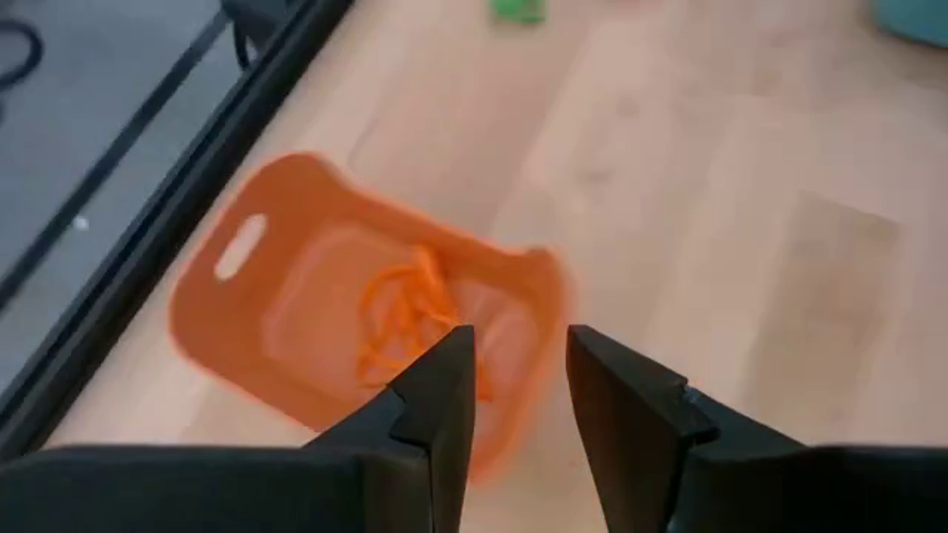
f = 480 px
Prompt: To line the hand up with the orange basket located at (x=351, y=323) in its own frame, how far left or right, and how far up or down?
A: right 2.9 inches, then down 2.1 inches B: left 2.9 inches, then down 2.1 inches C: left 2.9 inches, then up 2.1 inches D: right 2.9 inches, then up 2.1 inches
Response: B

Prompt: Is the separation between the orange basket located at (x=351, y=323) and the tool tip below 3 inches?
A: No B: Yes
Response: A

